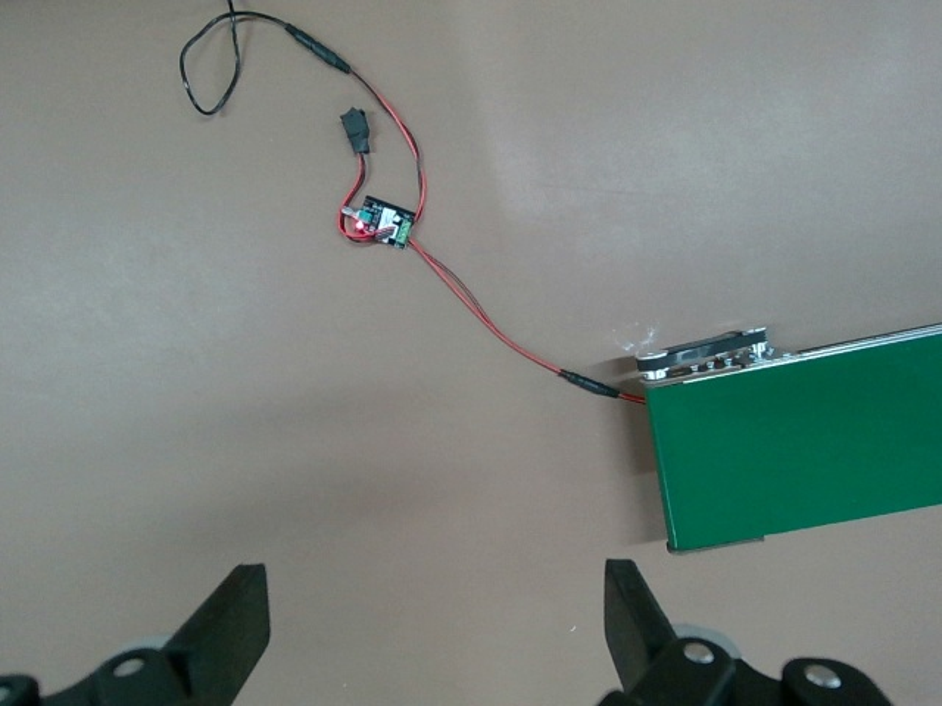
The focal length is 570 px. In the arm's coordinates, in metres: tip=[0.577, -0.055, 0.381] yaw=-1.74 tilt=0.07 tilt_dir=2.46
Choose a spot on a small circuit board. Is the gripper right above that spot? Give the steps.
Small circuit board: at (384, 219)
Where the gripper would land: (478, 364)
Gap right in the image ≈ -0.082 m
Gap up in the image ≈ 0.137 m
Image right, in the arm's axes = (cos(yaw), sin(yaw)) = (cos(-1.74), sin(-1.74)) = (-0.168, -0.986)
Image up, in the arm's axes = (-sin(yaw), cos(yaw)) = (0.986, -0.168)
Move = gap right × image right + gap up × image up = -0.082 × (-0.168, -0.986) + 0.137 × (0.986, -0.168) = (0.149, 0.058) m
New position = tip + move = (0.577, -0.055) + (0.149, 0.058) = (0.726, 0.003) m
Length of the move = √(0.149² + 0.058²) = 0.160 m
Lined up (within 0.02 m)? 0.160 ≥ 0.02, so no
